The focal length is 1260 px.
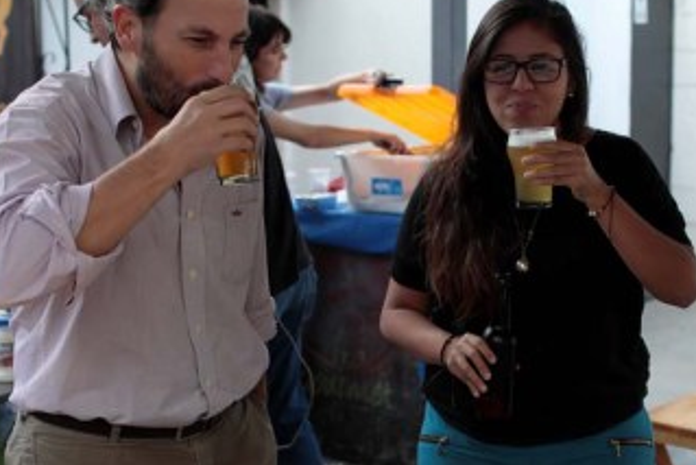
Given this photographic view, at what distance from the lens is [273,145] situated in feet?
11.7

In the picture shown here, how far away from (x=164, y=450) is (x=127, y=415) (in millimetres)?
92

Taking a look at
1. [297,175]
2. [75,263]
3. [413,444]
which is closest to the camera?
[75,263]

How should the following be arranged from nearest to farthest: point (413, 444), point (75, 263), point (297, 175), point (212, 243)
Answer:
1. point (75, 263)
2. point (212, 243)
3. point (413, 444)
4. point (297, 175)

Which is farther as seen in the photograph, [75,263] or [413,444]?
[413,444]

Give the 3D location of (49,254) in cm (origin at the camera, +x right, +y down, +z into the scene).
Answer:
(-42, 3, 182)

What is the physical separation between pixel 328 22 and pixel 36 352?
22.4 ft

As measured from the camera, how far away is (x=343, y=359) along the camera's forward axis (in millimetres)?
4814

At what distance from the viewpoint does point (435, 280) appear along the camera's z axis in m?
2.42

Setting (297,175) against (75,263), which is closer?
(75,263)

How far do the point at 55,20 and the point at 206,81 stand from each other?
510cm

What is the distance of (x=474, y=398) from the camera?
7.54 ft

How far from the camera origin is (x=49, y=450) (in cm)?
210

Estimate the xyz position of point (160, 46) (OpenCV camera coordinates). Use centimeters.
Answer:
(-29, -29, 201)

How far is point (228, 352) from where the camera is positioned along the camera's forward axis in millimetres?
2178

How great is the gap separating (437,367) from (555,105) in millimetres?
551

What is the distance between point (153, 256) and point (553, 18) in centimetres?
88

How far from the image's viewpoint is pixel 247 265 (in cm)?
224

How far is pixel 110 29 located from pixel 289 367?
1803 millimetres

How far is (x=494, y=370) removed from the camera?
225 centimetres

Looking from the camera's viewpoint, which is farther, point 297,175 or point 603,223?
point 297,175

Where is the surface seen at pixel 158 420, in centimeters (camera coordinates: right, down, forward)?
(-31, 31, 208)

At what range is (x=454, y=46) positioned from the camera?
5420mm
